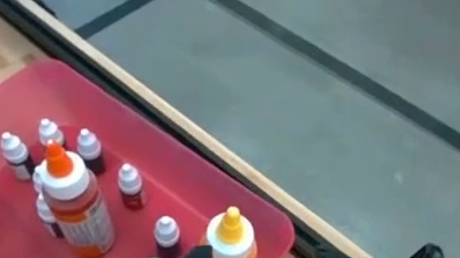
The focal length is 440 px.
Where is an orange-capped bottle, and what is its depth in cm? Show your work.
Location: (72, 188)
Opposite edges: (51, 210), (98, 187)
Size in the image = √((98 − 51)² + (210 − 187)²) = 52 px
Actual size ≈ 3.2 cm
Distance = focal length × actual size ÷ size in the image = 440 × 3.2 ÷ 52 = 27.1 cm
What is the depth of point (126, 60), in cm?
169.5
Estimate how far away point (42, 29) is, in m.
0.456
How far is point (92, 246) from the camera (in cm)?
32.2
